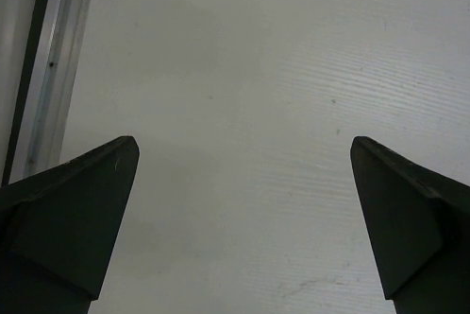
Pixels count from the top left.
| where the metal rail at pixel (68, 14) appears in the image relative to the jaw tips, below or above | above |
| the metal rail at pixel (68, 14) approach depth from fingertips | 16.7 cm |
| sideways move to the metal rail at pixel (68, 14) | 14.9 cm left |
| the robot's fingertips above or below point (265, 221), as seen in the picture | above |
